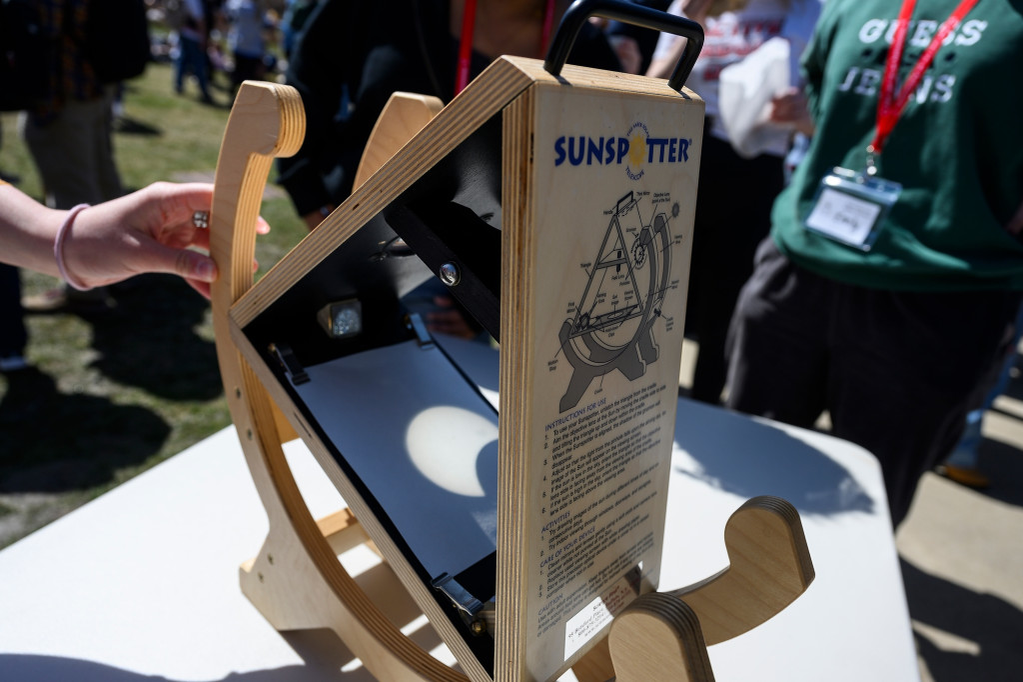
Of the two, the name badge holder seen at 852,207 and the plywood side panel seen at 590,354, the one nearest the camera is the plywood side panel.
The length of the plywood side panel seen at 590,354 is about 342 mm.
The estimated width of the name badge holder seen at 852,207 is 99 mm.
